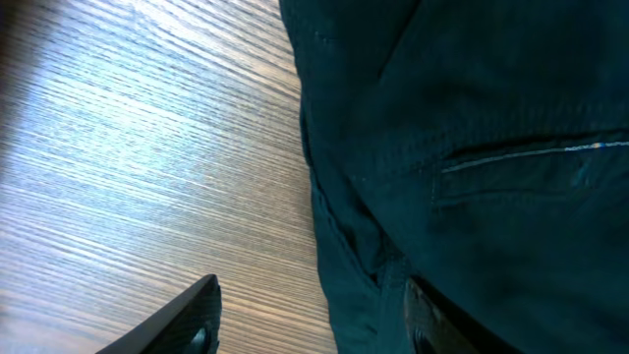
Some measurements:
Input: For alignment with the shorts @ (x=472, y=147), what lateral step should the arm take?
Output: Right by 6.3 centimeters
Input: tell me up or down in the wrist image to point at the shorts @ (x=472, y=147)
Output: Up
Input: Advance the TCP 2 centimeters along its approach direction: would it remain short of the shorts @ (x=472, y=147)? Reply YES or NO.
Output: YES
